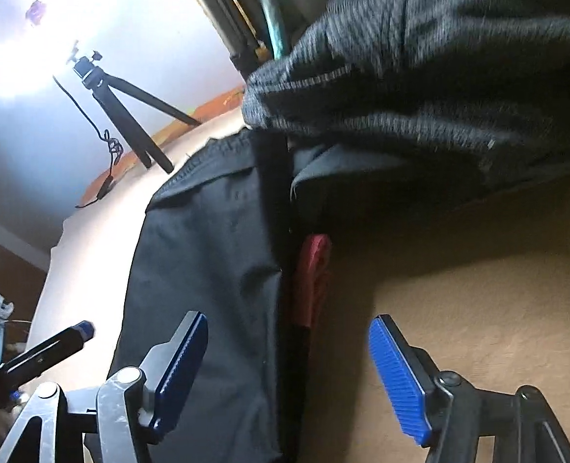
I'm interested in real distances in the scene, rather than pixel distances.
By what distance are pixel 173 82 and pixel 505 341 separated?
47.3 centimetres

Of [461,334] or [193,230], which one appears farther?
[193,230]

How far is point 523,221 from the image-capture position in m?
0.124

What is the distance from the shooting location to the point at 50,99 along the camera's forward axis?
1.332 feet

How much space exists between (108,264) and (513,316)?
402 mm

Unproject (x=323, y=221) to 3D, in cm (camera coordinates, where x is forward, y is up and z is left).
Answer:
(14.3, 0.5, -1.8)

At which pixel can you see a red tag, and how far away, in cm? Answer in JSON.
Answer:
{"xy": [314, 269], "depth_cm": 14.9}

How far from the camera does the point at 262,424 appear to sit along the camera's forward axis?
12.2 centimetres

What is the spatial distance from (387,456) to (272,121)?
0.537 ft

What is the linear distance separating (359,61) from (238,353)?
0.143 metres

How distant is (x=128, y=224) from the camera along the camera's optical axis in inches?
13.98

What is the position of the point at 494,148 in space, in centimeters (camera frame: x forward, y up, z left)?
(8.0, 2.7, -6.8)

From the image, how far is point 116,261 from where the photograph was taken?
0.326 m

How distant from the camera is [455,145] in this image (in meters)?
0.086

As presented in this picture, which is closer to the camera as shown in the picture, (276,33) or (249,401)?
(249,401)

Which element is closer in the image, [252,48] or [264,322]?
[264,322]

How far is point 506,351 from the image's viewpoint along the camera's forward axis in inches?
4.04

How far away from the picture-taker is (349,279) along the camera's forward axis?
0.541 ft
